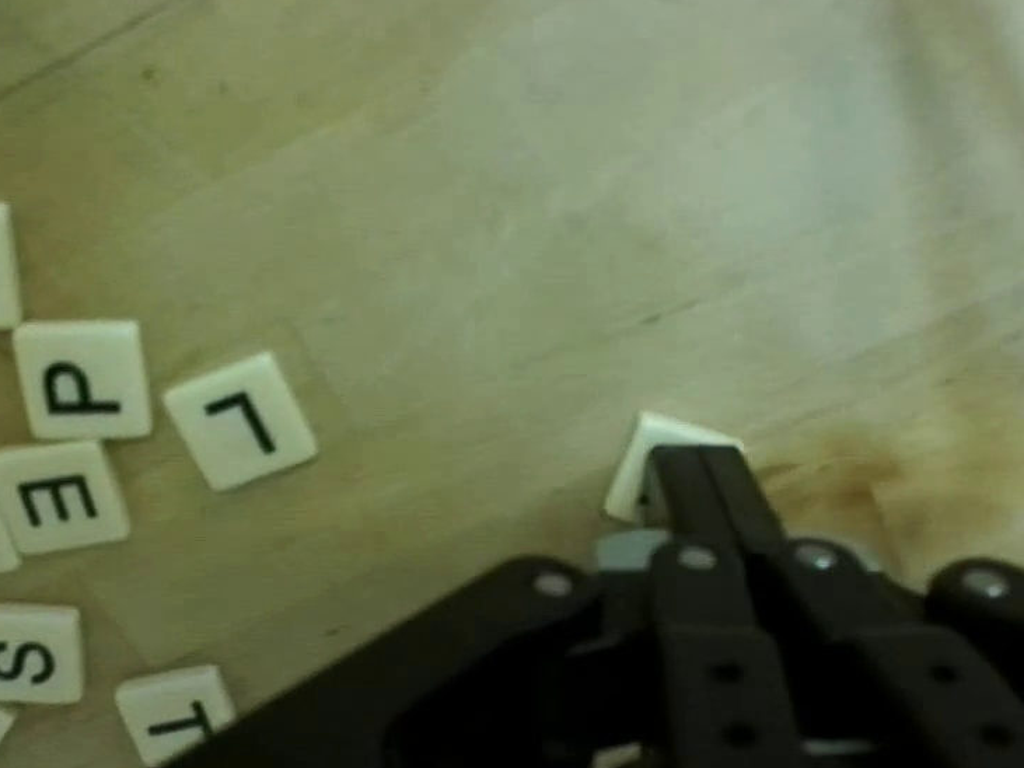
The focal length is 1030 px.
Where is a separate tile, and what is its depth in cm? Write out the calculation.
Pixel: (233, 409)
Edges: (190, 448), (295, 398)
Size in the image = sqrt((295 - 190)^2 + (448 - 398)^2) = 116 px
Actual size: about 1.9 cm
Depth = focal length * actual size / size in the image = 1030 * 1.9 / 116 = 16.9 cm
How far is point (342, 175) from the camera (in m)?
0.153
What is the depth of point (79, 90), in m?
0.147
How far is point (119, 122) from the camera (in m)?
0.149
